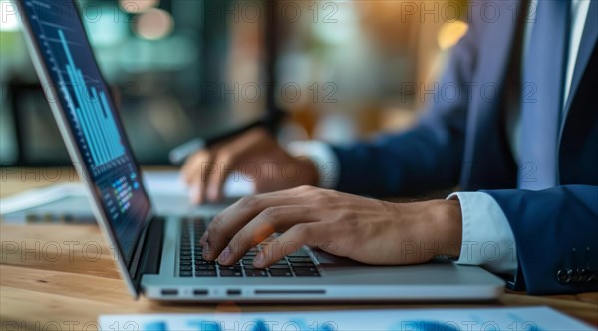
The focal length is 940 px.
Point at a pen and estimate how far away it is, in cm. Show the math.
Pixel: (208, 142)
Edge pixels: (169, 157), (285, 114)
Span in pixels = sqrt((285 - 169)^2 + (157 - 114)^2) = 124 px
Physical span: about 13.5 cm
Distance = focal length * physical span / span in pixels = 940 * 13.5 / 124 = 102.3 cm
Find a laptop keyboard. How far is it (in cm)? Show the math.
Pixel: (241, 266)
Edge pixels: (179, 250), (319, 273)
Span in pixels = sqrt((319 - 179)^2 + (273 - 250)^2) = 142 px
Physical span: about 9.3 cm
Distance = focal length * physical span / span in pixels = 940 * 9.3 / 142 = 61.6 cm
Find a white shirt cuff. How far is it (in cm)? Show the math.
Pixel: (486, 234)
Edge pixels: (468, 192), (502, 273)
Span in pixels = sqrt((502 - 468)^2 + (273 - 192)^2) = 88 px
Physical span: about 5.9 cm
Distance = focal length * physical span / span in pixels = 940 * 5.9 / 88 = 63.0 cm
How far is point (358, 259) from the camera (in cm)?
62.0
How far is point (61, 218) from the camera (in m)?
0.84
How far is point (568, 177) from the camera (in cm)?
75.0
